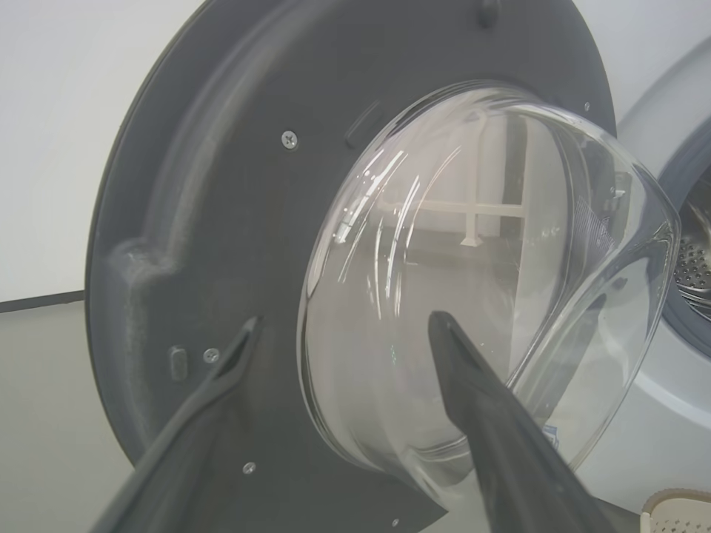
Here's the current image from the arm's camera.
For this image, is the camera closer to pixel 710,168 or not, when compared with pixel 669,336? yes
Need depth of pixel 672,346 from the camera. around 422 millimetres
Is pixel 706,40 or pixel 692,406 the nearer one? pixel 706,40
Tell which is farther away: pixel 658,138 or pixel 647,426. pixel 647,426
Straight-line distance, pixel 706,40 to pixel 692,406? around 401 millimetres
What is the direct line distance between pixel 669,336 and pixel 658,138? around 230 millimetres
